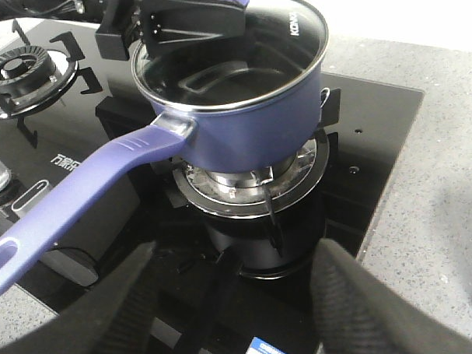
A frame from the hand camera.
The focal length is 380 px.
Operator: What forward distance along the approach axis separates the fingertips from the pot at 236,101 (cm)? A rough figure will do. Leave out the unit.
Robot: 19
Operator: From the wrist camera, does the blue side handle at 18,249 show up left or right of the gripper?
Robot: left
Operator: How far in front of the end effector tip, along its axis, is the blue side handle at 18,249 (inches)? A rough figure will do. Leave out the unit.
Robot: 3
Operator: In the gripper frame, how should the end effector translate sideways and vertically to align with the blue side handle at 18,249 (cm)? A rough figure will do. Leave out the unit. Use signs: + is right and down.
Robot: [-12, 5]
